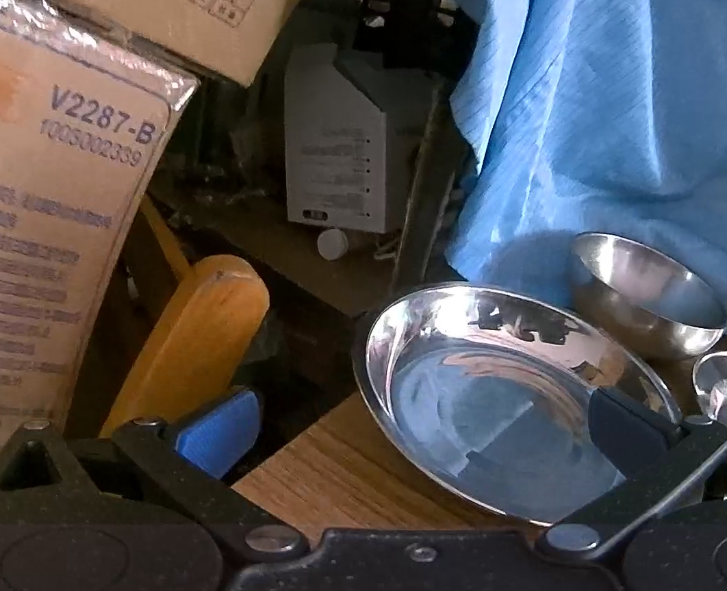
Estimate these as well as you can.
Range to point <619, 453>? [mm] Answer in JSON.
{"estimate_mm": 113}

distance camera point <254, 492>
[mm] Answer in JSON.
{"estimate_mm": 180}

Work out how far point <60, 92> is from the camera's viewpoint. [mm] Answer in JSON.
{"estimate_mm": 167}

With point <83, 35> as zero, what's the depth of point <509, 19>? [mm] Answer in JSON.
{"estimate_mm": 44}

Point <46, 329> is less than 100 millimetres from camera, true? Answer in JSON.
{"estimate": false}

